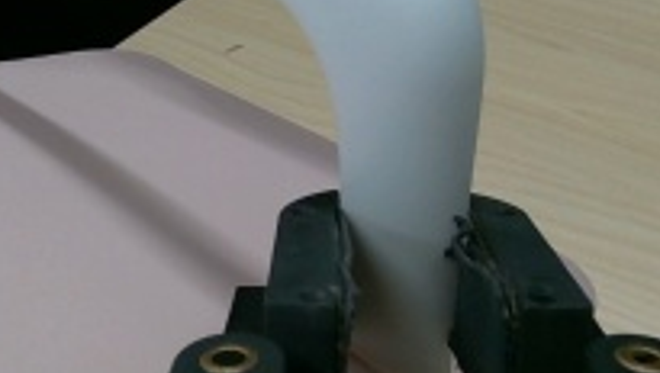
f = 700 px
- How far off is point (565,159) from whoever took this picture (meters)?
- Point (565,159) sits 0.401 metres from the camera.
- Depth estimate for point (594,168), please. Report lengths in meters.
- Point (594,168) is at a depth of 0.391 metres.
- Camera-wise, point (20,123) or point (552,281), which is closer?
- Of point (20,123) and point (552,281), the shallower in depth is point (552,281).
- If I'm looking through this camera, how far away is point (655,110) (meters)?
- From where the picture was taken, point (655,110) is about 0.414 metres away.
